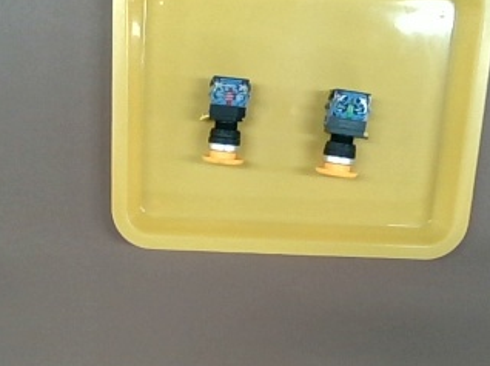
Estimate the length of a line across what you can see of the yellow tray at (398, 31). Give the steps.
Actual span ≈ 33.4 cm
Edge pixels: (112, 97), (483, 112)
Span in pixels = √((483 − 112)² + (112 − 97)²) = 371 px
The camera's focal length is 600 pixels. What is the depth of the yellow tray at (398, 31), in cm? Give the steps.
Depth = focal length × actual span ÷ span in pixels = 600 × 33.4 ÷ 371 = 54.0 cm
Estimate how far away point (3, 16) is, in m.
0.541
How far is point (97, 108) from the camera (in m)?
0.559
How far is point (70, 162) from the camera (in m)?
0.570
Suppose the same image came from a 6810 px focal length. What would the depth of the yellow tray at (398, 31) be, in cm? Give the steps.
Depth = focal length × actual span ÷ span in pixels = 6810 × 33.4 ÷ 371 = 613.1 cm
